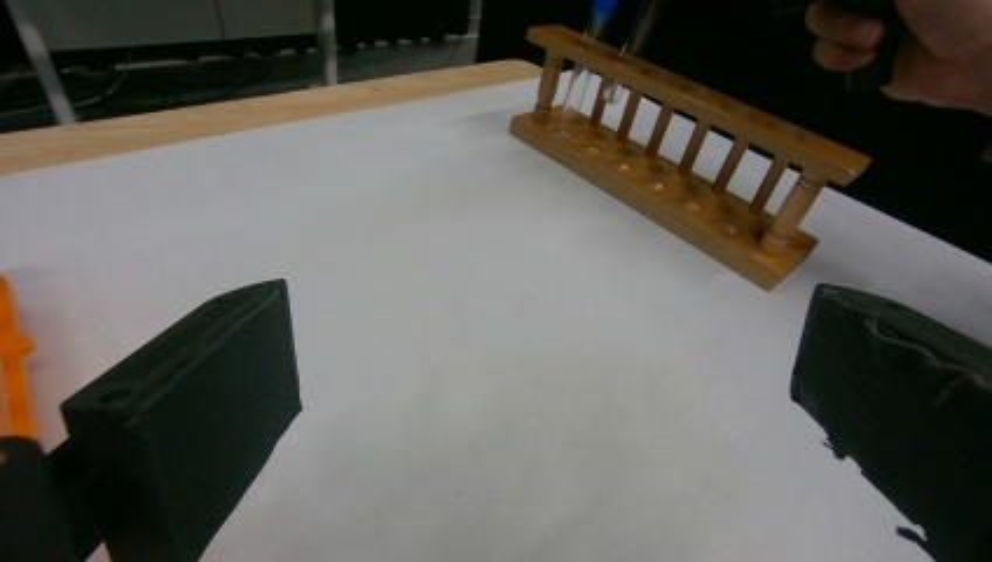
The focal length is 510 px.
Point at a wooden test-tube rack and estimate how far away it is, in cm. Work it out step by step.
Location: (752, 240)
Edge pixels: (645, 217), (703, 86)
Size in pixels = √((703 - 645)² + (217 - 86)²) = 143 px
Real size ≈ 9.1 cm
Depth = focal length × real size / size in pixels = 510 × 9.1 / 143 = 32.5 cm
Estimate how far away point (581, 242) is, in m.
0.329
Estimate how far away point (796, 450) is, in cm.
23.0
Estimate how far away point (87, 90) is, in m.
1.602
